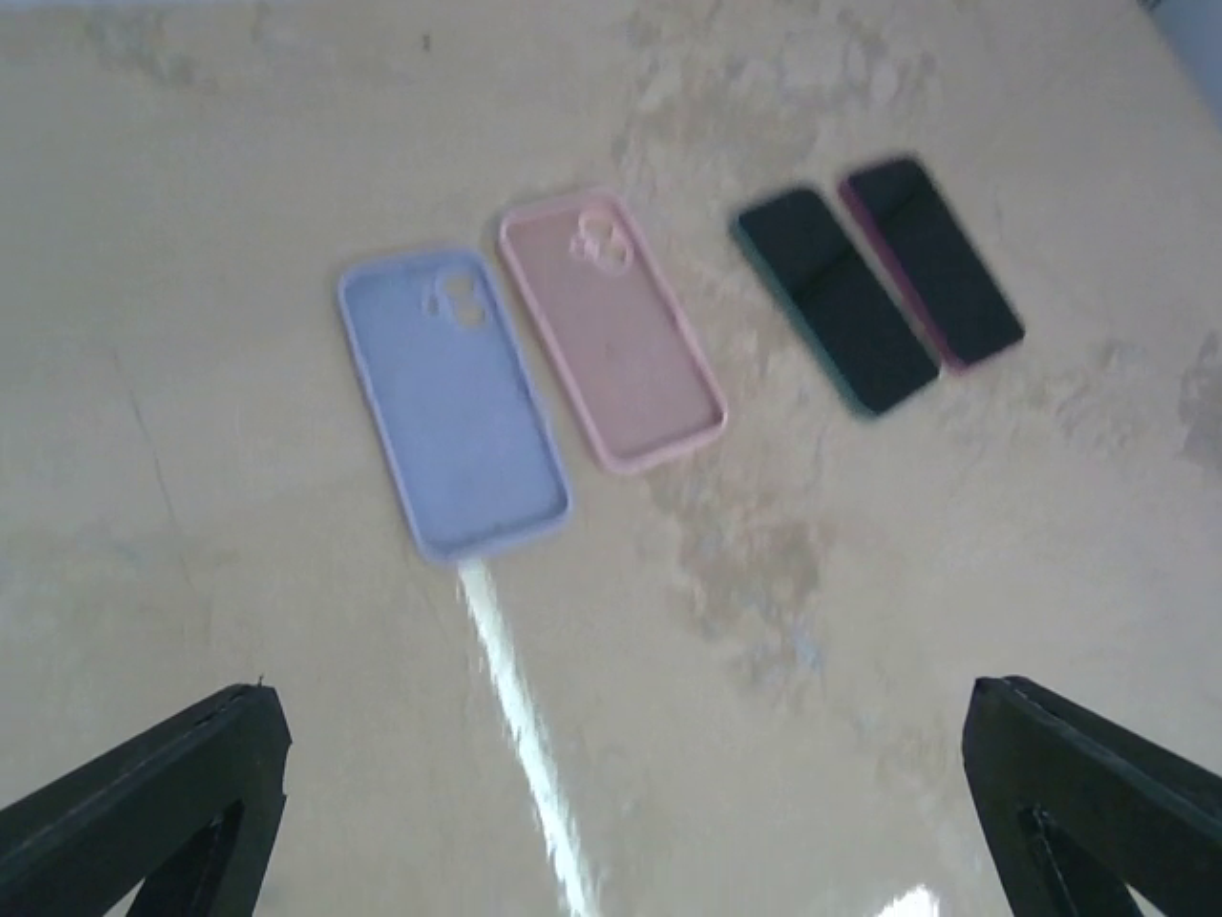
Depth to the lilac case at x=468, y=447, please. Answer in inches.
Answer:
Approx. 14.0 inches.
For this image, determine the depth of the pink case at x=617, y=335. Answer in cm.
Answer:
Approx. 39.9 centimeters.
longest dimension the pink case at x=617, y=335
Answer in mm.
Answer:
Approx. 160 millimeters.
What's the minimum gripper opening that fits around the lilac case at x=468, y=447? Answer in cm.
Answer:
Approx. 7.7 centimeters.
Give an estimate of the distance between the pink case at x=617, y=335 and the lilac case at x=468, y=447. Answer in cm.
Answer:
Approx. 10.3 centimeters.
